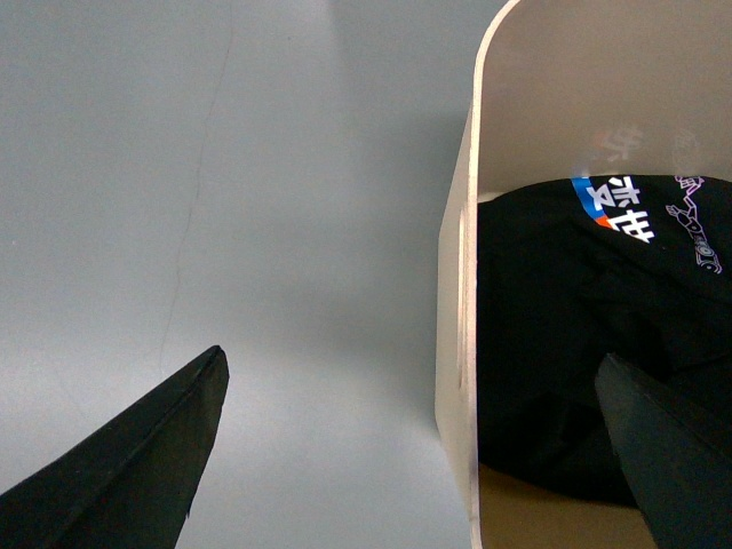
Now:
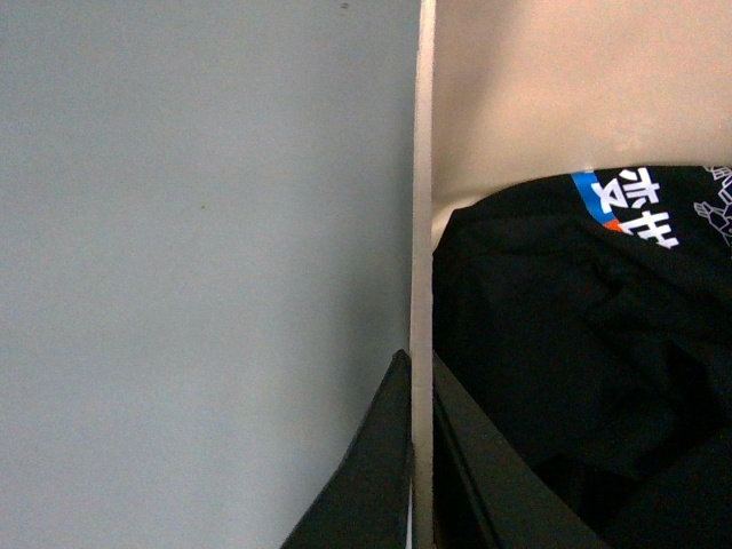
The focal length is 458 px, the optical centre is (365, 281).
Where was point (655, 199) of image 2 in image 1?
[637, 201]
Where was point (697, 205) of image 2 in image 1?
[668, 207]
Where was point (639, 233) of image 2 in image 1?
[623, 228]
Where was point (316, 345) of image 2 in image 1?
[329, 314]
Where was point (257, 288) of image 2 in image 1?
[277, 261]
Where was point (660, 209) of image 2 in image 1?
[640, 209]
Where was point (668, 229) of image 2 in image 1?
[646, 224]
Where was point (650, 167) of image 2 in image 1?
[632, 176]
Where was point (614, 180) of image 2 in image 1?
[605, 185]
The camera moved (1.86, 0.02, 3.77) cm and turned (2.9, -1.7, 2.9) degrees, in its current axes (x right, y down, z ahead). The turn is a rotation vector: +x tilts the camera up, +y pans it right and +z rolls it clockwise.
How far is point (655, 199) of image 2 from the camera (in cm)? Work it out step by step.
Match in image 1: (637, 201)
Lens distortion: small
Corrected for the turn = (637, 201) rotated by (-2.9, 1.7, -2.9) degrees = (649, 209)
Shift in y = 209 - 199 = 10 px
Pixels from centre = 209 - 281 = -72 px
Depth = (focal length * move down - pixels from centre * move ahead) / shift = (458 * 0.02 - (-72) * 3.77) / 10 = (9.16 - (-271.44)) / 10 = 280.6 / 10 = 28.1 cm
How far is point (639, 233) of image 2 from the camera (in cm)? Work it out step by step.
Match in image 1: (623, 228)
Lens distortion: small
Corrected for the turn = (623, 228) rotated by (-2.9, 1.7, -2.9) degrees = (637, 237)
Shift in y = 237 - 233 = 4 px, too small to triangulate
Estimated depth ≈ 28.0 cm
